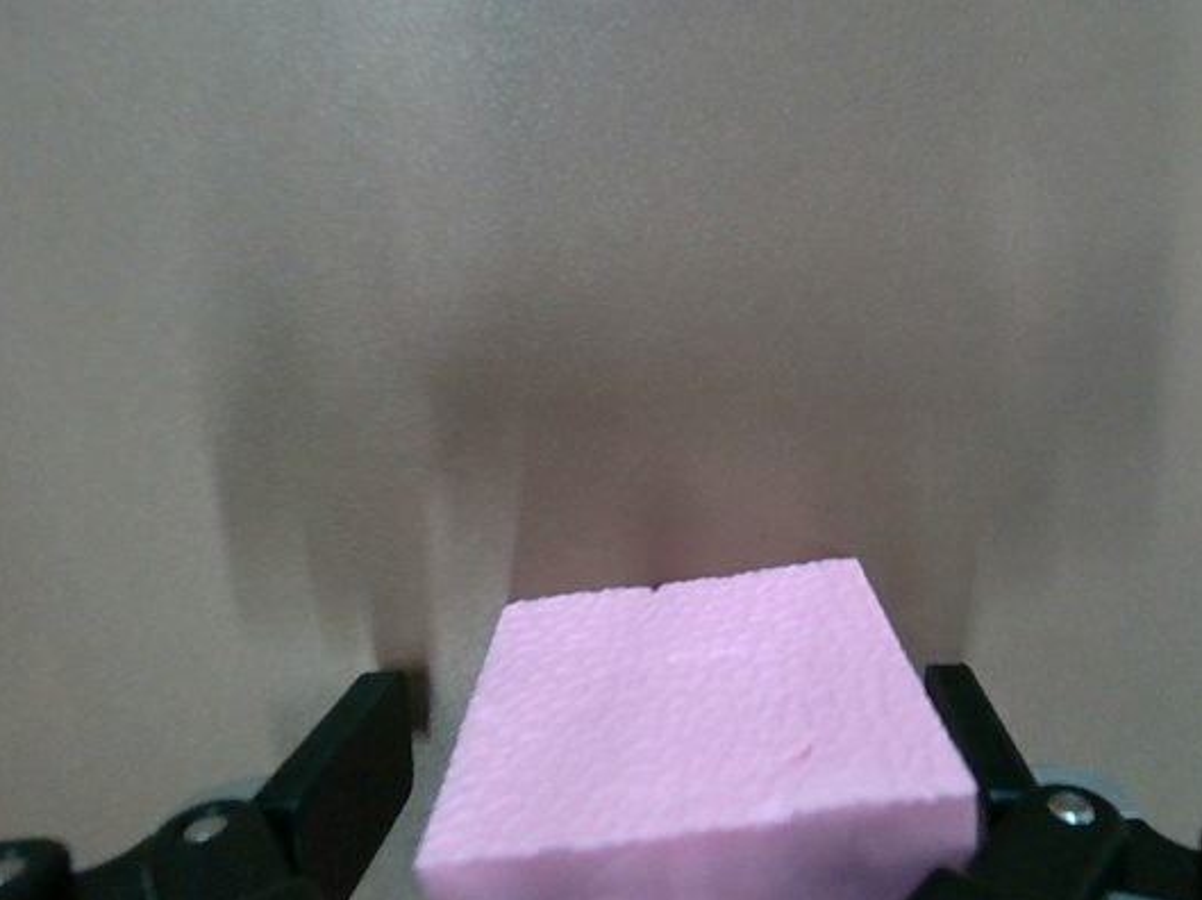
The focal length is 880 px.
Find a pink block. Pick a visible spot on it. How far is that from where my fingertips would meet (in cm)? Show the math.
Where the fingertips would meet: at (667, 682), depth: about 16.4 cm
Pink block: at (707, 739), depth: about 10.8 cm
Forward = object depth - fingertip depth = 10.8 - 16.4 = -5.6 cm
Right of the fingertips: about 0.9 cm
Down from the fingertips: about -1.3 cm
Total distance = sqrt(forward^2 + right^2 + down^2) = sqrt((-5.6)^2 + 0.9^2 + (-1.3)^2) = 5.8 cm
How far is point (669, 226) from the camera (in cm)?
13.9
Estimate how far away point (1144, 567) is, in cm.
15.6
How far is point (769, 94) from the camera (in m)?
0.136
